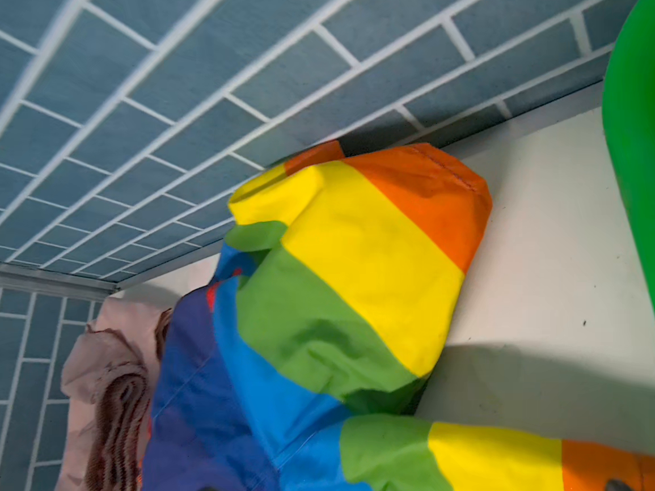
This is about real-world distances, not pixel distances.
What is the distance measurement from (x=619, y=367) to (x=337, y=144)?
0.26 meters

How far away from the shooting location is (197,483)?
0.34m

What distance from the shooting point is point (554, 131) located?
25.2 cm

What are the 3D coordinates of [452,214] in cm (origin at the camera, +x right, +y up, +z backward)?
(8.6, 1.9, -25.0)

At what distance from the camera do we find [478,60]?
0.796 feet

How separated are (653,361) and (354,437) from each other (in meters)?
0.18

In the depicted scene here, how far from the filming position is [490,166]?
28.1 cm

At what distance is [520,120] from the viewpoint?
0.900ft

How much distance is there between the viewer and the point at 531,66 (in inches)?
9.38

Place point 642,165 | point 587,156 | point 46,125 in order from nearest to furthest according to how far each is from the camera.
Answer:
point 642,165, point 587,156, point 46,125

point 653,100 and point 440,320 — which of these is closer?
point 653,100

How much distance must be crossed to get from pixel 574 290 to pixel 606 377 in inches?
2.04

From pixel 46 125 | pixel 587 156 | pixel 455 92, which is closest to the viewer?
pixel 587 156

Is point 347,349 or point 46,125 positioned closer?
point 347,349

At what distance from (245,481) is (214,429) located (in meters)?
0.05

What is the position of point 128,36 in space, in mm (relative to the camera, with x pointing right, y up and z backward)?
(-113, 115, -266)

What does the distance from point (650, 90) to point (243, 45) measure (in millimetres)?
226

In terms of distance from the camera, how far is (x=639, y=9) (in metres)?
0.16

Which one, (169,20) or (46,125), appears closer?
(169,20)

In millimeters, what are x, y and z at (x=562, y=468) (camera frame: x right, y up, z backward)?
(112, -100, -158)

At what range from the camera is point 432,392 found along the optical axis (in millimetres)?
263

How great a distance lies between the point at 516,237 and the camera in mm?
250

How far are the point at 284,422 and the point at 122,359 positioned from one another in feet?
1.18
